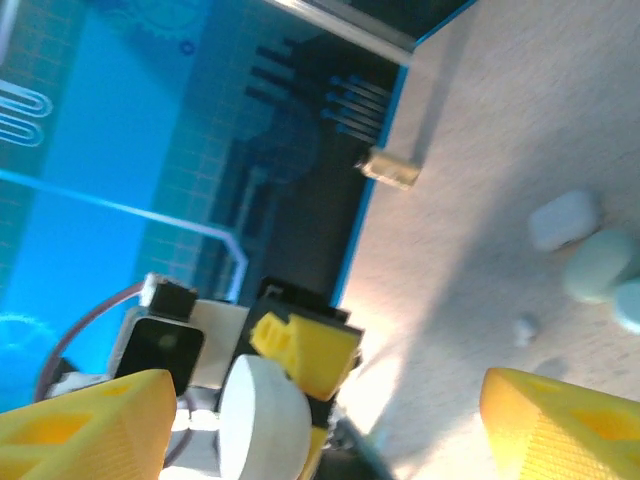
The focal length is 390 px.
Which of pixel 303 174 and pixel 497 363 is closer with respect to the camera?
pixel 497 363

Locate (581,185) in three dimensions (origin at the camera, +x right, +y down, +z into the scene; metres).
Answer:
(0.240, -0.054, 0.358)

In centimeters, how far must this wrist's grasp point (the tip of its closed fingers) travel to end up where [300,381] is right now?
6.8

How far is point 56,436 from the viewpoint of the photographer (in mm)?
72

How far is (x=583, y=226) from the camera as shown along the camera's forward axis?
1.076ft

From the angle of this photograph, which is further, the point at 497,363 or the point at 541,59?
the point at 541,59

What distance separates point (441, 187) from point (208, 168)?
1.487 feet

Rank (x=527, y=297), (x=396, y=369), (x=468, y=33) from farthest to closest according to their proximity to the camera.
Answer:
(x=468, y=33)
(x=396, y=369)
(x=527, y=297)

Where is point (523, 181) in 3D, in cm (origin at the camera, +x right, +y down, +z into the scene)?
(22.1, -6.9, 42.6)

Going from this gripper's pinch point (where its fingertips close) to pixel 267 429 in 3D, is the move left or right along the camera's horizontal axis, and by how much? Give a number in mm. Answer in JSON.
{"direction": "left", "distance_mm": 20}

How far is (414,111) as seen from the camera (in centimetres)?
73.0

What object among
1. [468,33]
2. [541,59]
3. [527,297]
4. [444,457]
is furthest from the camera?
[468,33]

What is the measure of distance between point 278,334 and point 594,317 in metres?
0.27

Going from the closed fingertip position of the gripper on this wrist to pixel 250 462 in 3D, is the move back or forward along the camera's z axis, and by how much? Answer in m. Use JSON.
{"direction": "forward", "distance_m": 0.039}

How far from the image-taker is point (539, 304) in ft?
1.20

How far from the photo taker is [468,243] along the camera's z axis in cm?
48.3

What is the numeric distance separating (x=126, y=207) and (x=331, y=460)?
56.8 centimetres

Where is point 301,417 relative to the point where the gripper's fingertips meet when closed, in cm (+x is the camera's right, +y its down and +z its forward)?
(-0.9, 2.8, 4.8)

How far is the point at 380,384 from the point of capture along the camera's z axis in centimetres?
57.9

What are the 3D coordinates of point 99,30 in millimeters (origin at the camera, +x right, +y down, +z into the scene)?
(-403, -388, 704)

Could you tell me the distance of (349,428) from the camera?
62.7 cm

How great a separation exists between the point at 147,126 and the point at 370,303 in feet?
1.74

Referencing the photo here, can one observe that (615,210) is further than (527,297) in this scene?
No

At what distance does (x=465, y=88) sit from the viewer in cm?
58.6

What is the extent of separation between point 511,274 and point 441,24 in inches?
22.38

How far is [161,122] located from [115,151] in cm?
10.1

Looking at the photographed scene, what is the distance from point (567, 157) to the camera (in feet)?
1.25
